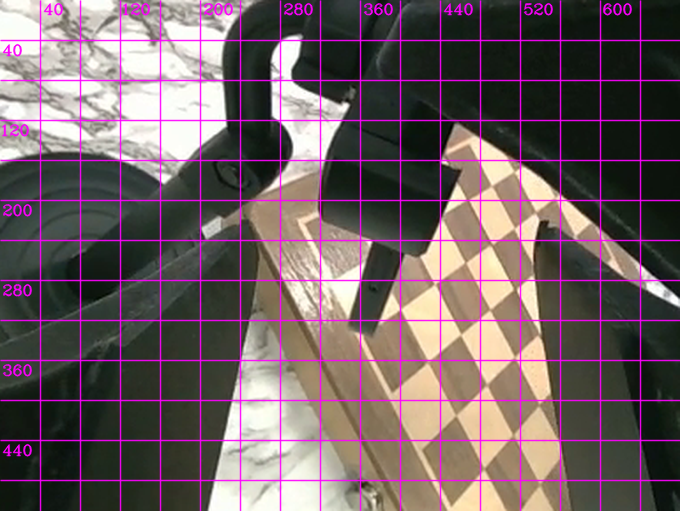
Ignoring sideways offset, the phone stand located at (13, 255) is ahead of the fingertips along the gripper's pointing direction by 5.6 cm.
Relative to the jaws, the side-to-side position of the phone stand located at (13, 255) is 14.8 cm to the left.
